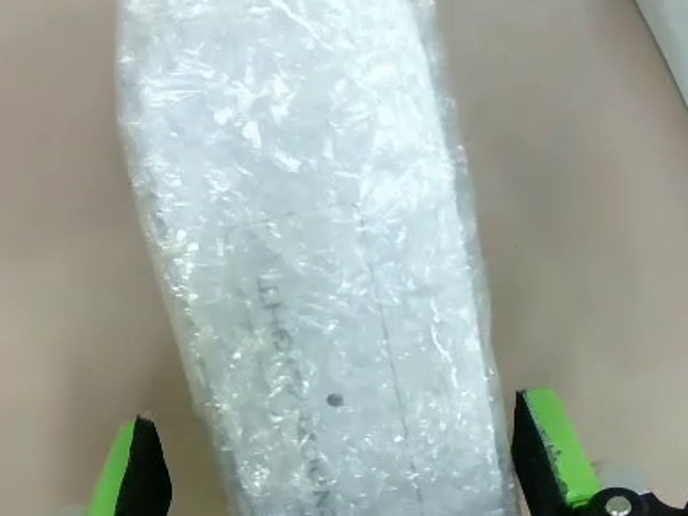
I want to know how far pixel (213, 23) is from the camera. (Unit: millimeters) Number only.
89
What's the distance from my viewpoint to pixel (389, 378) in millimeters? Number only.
106
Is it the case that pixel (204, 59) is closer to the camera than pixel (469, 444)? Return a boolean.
True
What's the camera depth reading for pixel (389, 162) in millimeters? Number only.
95
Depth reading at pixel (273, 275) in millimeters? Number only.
98
